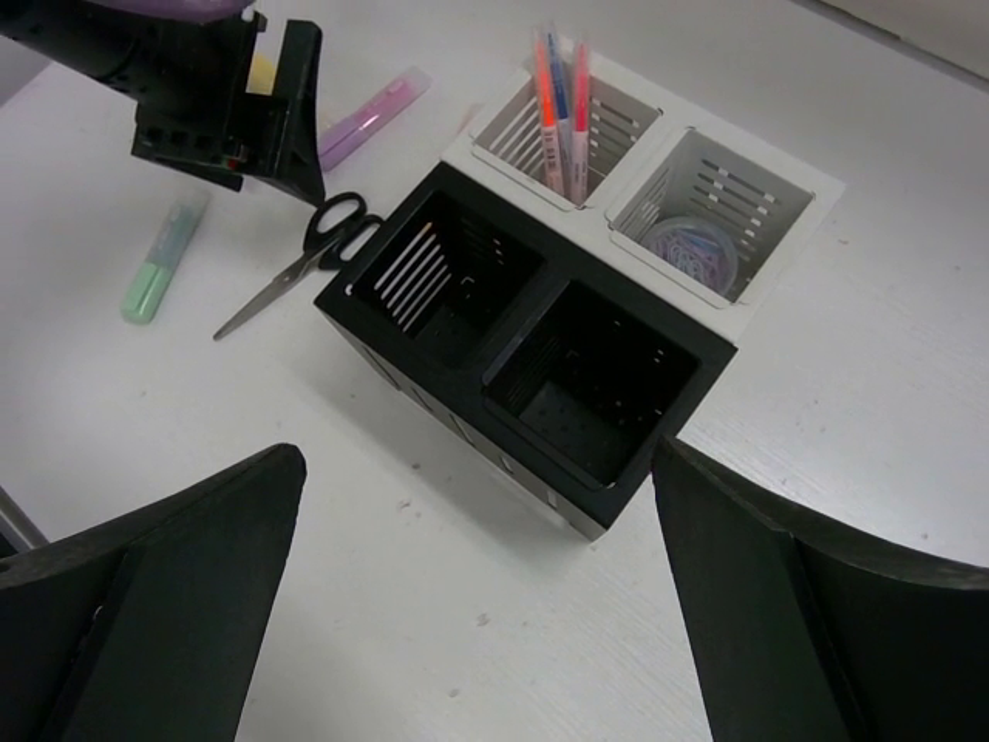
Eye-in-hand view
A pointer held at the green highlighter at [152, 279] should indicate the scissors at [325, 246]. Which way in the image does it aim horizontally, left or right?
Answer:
Right.
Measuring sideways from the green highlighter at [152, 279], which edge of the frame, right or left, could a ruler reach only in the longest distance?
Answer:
Right.
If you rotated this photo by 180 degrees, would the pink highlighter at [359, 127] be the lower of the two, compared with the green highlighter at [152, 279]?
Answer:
Yes.
